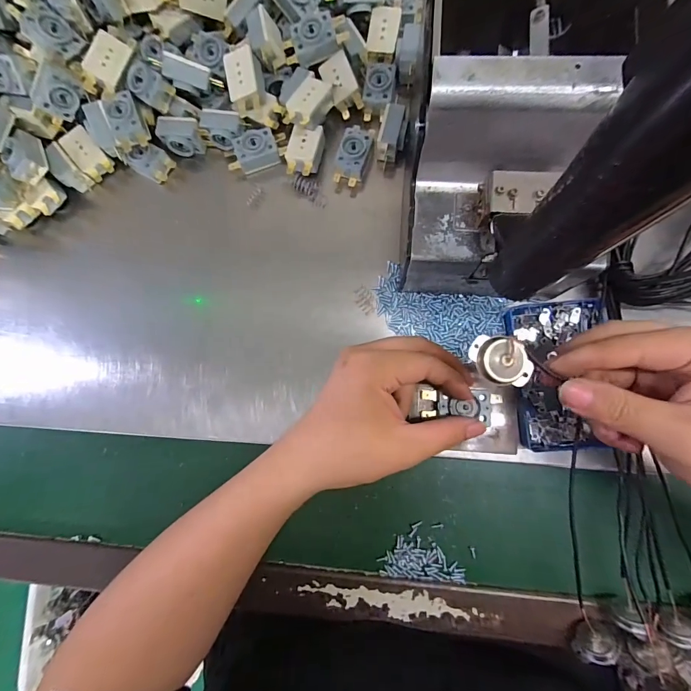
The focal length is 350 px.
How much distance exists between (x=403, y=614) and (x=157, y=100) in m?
0.485

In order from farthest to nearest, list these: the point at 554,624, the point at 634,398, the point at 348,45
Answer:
the point at 348,45
the point at 554,624
the point at 634,398

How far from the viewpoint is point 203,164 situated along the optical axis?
13.91 inches

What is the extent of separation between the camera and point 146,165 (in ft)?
1.076

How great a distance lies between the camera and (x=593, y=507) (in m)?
0.291

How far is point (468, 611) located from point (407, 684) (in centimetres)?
6.8

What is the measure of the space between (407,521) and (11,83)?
50.0 cm

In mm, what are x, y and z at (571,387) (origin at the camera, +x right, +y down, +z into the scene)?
(122, 22, 191)

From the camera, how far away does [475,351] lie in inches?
7.75

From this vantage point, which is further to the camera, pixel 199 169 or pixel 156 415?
pixel 199 169

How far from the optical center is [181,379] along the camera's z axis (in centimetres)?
31.2

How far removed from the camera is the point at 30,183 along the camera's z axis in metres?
0.319

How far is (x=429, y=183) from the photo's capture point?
0.235m

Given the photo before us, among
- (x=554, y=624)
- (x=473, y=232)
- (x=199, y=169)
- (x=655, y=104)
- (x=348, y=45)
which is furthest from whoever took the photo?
(x=199, y=169)

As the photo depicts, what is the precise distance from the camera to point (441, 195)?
232 mm

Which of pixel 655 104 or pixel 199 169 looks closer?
pixel 655 104

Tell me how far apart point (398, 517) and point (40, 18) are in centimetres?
50.5

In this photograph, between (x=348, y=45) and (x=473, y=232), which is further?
(x=348, y=45)

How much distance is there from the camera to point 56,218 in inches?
13.94

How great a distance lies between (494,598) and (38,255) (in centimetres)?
53.0

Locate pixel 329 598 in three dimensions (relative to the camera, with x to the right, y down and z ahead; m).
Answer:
(-0.014, 0.211, 0.296)

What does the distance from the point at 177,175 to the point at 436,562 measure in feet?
1.415

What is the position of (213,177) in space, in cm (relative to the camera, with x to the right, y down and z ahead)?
(-13.1, -16.7, 35.3)
